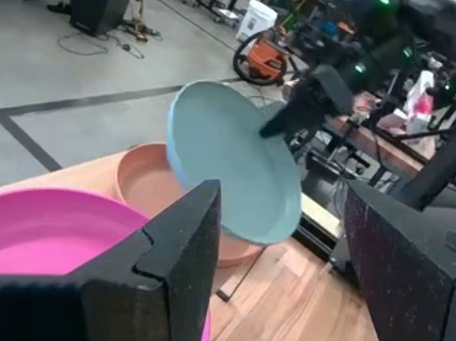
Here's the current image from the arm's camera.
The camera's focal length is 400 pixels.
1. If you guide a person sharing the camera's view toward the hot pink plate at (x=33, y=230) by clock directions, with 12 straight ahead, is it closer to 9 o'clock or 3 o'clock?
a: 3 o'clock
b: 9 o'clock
b
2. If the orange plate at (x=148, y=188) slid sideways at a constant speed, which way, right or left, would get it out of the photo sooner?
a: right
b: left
b
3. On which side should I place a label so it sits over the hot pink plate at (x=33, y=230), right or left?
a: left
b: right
a
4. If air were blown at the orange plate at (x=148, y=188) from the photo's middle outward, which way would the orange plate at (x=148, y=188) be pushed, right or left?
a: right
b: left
b
